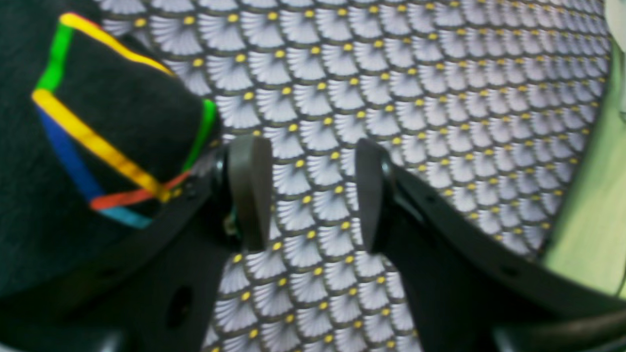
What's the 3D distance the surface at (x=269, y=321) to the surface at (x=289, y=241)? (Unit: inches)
around 2.3 inches
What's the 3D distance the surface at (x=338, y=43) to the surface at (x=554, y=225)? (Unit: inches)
around 11.2 inches
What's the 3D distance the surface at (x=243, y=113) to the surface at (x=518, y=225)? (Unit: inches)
around 11.2 inches
